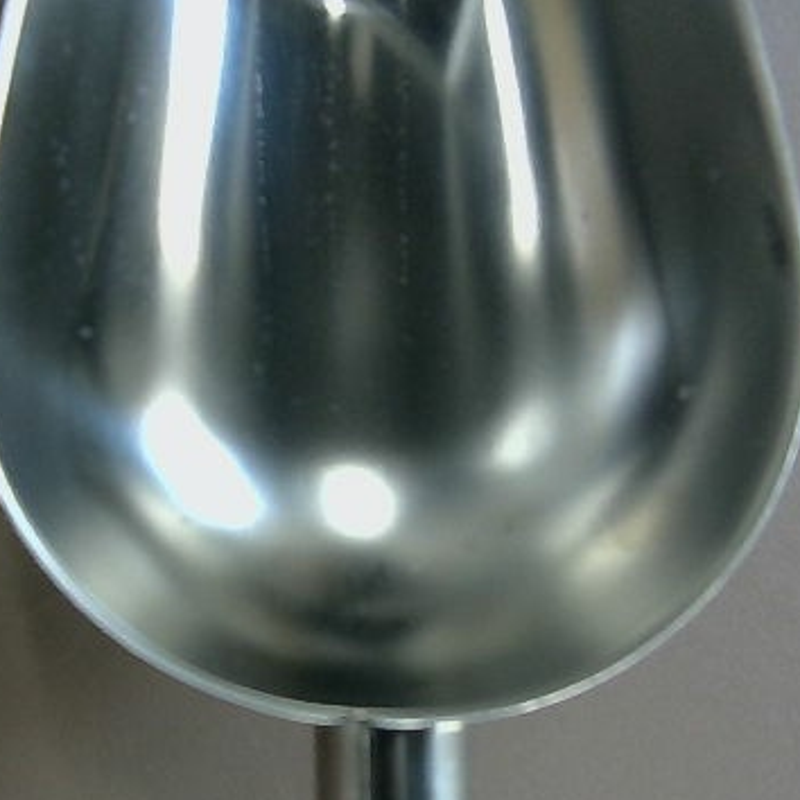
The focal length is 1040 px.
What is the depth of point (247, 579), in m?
0.14
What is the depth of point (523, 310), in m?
0.15
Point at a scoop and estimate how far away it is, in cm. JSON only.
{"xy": [389, 299], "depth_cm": 14.8}
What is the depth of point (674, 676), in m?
0.20
